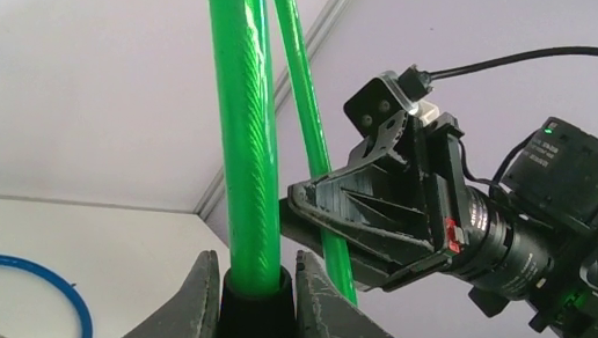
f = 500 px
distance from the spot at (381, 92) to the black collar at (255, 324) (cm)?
26.3 centimeters
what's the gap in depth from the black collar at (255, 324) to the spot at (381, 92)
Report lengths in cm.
23.8 centimeters
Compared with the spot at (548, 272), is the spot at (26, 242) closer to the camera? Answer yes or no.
No
